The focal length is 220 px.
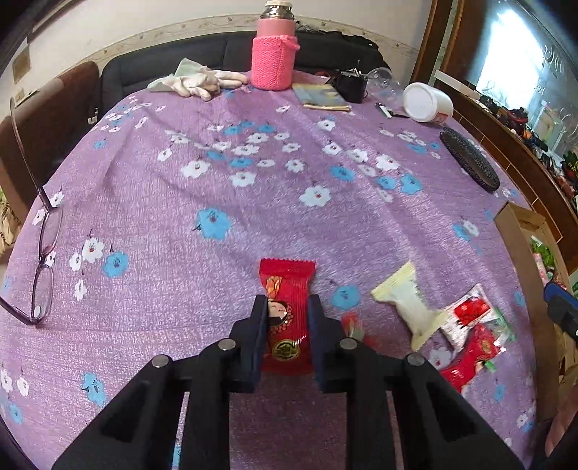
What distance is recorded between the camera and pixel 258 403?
3.81 inches

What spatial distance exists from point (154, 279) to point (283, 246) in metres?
0.09

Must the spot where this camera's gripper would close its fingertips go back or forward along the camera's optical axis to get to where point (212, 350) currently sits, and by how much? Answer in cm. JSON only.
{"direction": "back", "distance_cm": 5.7}

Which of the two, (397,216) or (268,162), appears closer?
(397,216)

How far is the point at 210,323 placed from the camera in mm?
119

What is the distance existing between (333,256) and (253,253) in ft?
0.18

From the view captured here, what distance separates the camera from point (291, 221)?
166 mm

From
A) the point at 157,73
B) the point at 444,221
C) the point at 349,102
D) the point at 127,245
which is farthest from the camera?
the point at 157,73

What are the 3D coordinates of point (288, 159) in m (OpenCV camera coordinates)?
(0.001, -0.082, 0.207)

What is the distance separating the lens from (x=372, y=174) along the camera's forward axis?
0.674ft

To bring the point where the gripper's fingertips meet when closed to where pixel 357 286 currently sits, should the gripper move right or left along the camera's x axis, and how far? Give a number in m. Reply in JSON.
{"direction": "right", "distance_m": 0.047}

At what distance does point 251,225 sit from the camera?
0.522 ft

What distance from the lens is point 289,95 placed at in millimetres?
320

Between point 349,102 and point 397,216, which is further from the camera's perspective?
point 349,102

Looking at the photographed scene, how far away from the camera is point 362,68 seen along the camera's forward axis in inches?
39.45

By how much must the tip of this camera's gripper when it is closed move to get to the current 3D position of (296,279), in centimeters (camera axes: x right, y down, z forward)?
(0.5, -1.4, -0.4)

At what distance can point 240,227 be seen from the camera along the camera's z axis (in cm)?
15.7

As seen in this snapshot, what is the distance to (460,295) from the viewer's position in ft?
0.47

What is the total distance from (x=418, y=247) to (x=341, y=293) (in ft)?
0.27

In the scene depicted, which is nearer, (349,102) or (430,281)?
(430,281)

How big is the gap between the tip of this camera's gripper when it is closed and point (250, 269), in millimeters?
32

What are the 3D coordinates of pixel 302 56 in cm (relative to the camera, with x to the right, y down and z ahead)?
(9.0, -107.5, 94.0)

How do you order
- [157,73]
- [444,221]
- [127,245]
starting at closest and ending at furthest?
[127,245] < [444,221] < [157,73]

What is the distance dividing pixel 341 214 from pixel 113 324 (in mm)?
188

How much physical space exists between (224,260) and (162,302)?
0.05 m

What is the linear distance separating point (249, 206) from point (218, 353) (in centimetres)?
11.9

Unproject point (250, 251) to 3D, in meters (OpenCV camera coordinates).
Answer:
(-0.025, 0.005, 0.148)
